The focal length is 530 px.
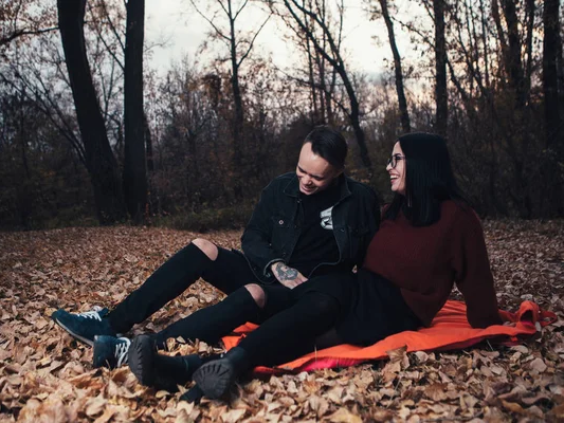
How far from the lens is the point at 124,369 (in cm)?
258

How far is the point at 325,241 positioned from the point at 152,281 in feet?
3.37

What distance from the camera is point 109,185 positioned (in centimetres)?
1238

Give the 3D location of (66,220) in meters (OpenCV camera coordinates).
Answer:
(-7.75, 0.32, 19.03)

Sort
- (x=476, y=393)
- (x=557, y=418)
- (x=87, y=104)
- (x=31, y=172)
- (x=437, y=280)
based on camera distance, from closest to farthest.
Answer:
(x=557, y=418) < (x=476, y=393) < (x=437, y=280) < (x=87, y=104) < (x=31, y=172)

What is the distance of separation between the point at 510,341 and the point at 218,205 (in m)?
15.1

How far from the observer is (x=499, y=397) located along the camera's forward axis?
7.50ft

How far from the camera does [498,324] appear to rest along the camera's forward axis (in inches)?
119

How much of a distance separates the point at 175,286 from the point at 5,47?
594 inches

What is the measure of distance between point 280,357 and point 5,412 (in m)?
1.24

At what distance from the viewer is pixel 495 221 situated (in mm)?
11376

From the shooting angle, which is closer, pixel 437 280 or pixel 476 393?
pixel 476 393

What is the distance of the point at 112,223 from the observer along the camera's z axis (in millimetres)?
12492

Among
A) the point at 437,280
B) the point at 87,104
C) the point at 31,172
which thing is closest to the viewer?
the point at 437,280

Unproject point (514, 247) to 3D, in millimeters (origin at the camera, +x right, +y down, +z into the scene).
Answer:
(3609, 566, 8110)

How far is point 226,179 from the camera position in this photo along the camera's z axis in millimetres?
19736

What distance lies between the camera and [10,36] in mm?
14646

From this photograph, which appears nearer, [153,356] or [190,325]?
[153,356]

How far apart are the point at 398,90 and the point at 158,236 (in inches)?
322

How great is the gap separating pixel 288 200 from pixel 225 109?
17889 millimetres

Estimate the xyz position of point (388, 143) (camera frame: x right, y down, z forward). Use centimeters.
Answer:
(374, -239, 1838)

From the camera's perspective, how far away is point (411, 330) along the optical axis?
301 cm

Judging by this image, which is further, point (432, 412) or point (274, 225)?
point (274, 225)
